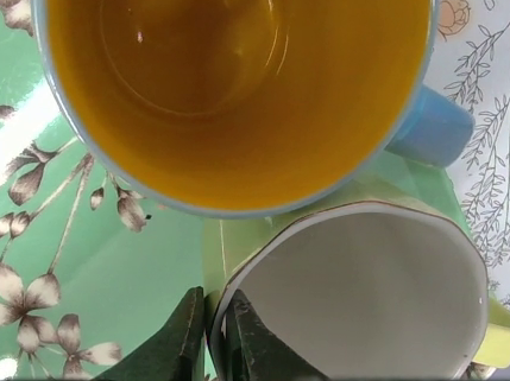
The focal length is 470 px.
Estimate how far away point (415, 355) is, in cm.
15.8
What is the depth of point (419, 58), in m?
0.104
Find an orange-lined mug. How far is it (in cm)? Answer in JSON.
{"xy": [235, 81], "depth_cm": 20.2}
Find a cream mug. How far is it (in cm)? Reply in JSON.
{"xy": [365, 280], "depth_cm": 17.8}
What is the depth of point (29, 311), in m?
0.247
